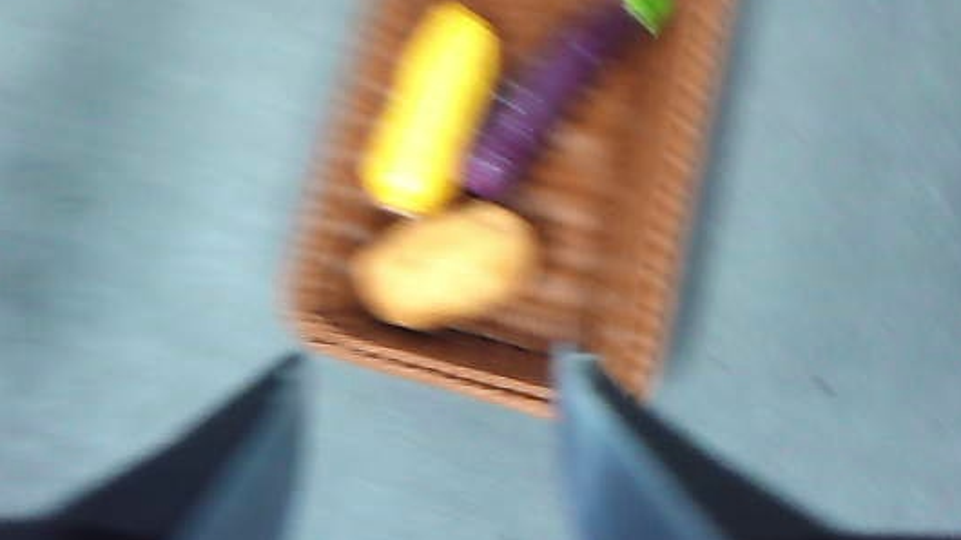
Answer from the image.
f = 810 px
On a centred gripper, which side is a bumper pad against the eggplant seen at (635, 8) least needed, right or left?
left
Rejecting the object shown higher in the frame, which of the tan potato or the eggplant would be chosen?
the tan potato
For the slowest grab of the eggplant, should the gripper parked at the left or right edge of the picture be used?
left
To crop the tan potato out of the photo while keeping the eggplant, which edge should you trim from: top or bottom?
bottom
